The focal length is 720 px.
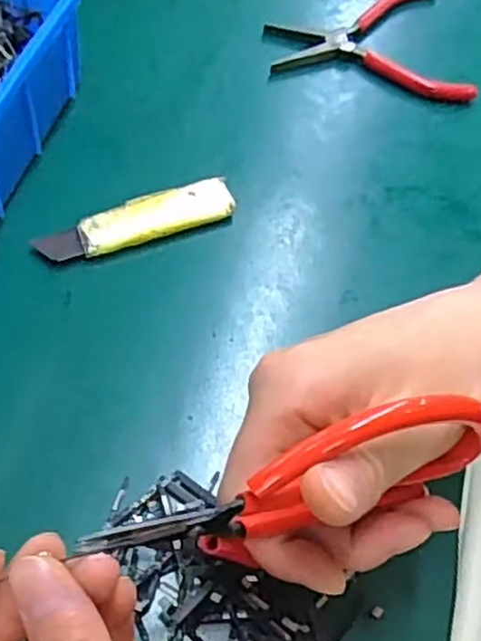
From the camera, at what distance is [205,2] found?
493mm

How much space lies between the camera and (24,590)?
0.184 metres

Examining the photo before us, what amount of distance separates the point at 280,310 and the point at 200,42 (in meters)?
0.203

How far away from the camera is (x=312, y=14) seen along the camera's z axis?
496mm

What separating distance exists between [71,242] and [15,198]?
0.048 metres

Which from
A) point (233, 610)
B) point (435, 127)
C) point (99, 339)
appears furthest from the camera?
point (435, 127)

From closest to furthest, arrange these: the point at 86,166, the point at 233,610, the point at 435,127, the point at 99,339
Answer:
the point at 233,610, the point at 99,339, the point at 86,166, the point at 435,127

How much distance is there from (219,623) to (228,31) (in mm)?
363

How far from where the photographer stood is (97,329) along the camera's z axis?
353 millimetres

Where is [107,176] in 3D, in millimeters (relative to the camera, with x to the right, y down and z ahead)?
(-75, -79, 403)

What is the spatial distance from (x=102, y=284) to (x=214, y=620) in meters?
0.174

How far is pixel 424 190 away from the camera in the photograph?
1.377 feet

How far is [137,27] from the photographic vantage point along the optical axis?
479 mm

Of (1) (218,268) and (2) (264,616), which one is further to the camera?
(1) (218,268)

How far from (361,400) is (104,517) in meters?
0.132

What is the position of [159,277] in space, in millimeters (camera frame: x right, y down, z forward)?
(-43, -21, 373)

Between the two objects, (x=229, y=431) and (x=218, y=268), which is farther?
(x=218, y=268)

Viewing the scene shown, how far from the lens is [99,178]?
40.1 cm

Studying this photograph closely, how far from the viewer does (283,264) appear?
0.387 metres

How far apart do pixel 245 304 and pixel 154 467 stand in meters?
0.098

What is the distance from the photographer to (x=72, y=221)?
382 mm

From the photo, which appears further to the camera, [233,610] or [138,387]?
[138,387]

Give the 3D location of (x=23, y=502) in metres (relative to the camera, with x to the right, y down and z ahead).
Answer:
(-0.095, 0.080, 0.299)
